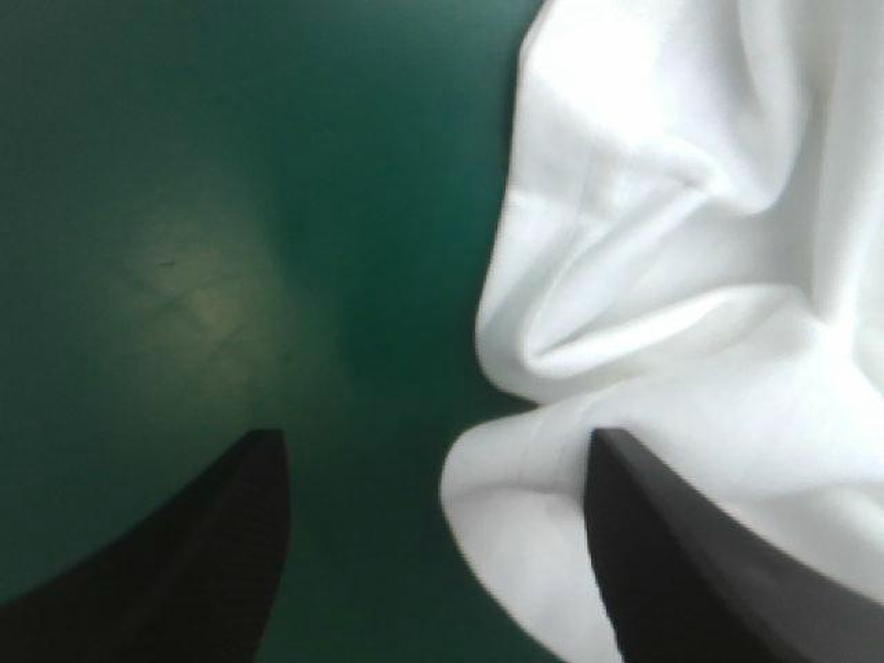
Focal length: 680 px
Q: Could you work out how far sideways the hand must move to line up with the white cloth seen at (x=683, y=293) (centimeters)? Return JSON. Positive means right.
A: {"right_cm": 4.9}
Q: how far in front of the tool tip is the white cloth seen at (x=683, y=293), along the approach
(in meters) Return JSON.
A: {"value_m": 0.030}
